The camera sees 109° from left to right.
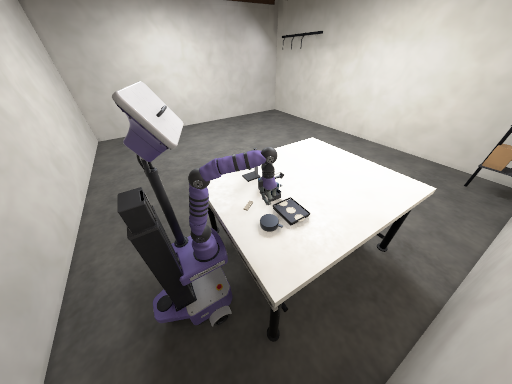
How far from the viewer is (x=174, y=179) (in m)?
2.881

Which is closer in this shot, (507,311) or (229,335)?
(507,311)

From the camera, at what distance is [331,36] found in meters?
3.874

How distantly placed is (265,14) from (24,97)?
17.188 feet

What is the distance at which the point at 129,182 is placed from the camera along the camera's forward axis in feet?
9.332

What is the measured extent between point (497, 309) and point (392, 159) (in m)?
3.106

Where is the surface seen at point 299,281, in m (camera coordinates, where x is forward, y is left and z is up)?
(0.817, -0.194, -0.400)

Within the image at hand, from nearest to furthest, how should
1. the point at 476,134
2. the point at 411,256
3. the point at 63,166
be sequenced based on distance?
1. the point at 411,256
2. the point at 63,166
3. the point at 476,134

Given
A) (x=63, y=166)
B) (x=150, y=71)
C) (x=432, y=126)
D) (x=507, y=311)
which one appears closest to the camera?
(x=507, y=311)

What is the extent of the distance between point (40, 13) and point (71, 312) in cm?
471.0

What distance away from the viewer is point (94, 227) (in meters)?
2.109

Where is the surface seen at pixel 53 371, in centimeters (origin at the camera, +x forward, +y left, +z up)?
(114.6, 126.9, -112.5)

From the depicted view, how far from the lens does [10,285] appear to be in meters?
1.132

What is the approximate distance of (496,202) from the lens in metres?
2.278

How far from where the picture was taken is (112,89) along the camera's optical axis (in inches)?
154.73

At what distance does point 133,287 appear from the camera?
1550 millimetres

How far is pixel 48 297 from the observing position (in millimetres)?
1364

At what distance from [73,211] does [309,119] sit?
522.0cm

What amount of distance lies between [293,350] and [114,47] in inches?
217.90

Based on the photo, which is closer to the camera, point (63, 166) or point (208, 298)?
point (208, 298)

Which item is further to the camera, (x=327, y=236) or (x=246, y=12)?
(x=246, y=12)

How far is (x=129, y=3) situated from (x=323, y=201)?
16.772ft

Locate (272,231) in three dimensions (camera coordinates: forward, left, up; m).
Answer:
(1.048, -0.095, -0.226)
